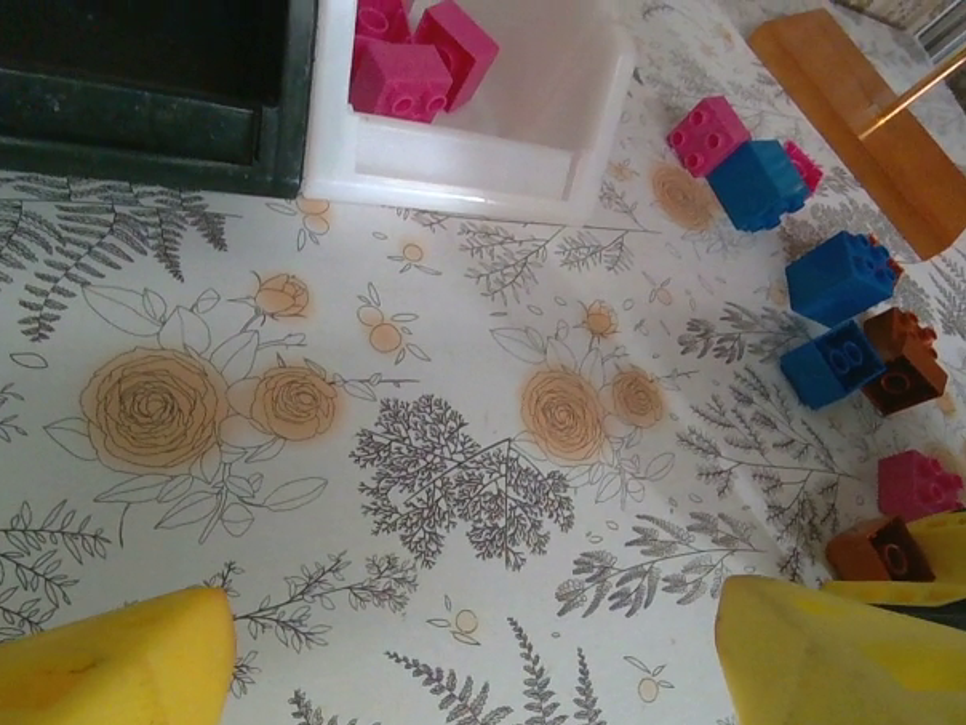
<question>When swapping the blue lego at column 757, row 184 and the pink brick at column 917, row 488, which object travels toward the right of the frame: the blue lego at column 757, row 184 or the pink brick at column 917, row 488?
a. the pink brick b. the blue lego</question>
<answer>b.</answer>
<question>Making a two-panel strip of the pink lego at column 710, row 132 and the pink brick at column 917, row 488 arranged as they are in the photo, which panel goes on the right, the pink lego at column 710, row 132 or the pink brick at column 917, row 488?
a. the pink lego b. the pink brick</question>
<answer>b.</answer>
